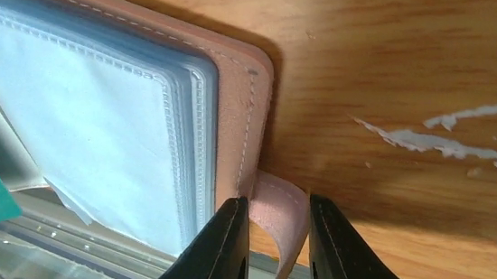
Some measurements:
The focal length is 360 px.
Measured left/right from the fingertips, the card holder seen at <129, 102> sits thirty-one millimetres left.
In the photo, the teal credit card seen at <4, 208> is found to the left of the gripper.
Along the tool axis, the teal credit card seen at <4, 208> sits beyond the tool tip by twenty-seven millimetres.
